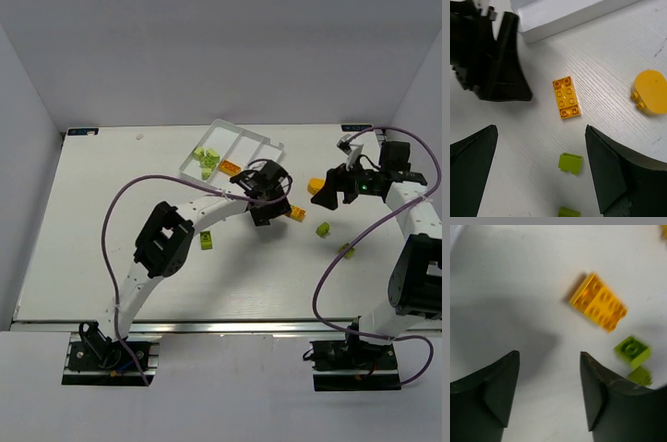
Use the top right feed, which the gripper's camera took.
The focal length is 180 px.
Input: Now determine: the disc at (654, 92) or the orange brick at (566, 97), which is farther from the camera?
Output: orange brick
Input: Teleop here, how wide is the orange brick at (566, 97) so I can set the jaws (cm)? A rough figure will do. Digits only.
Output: 3
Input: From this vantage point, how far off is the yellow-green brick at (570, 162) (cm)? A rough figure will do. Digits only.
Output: 25
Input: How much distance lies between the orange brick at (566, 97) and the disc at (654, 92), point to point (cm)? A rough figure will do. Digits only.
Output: 12
